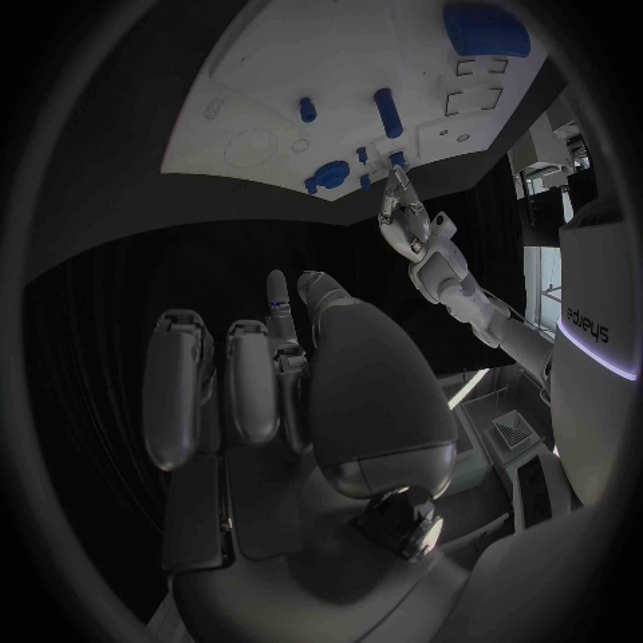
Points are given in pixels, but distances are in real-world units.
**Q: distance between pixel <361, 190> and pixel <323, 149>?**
9.6 inches

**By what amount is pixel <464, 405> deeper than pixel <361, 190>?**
49.9 inches

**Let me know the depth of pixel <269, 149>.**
6.7 inches

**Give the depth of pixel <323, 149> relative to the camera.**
8.0 inches

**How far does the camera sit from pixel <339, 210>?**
21.9 inches

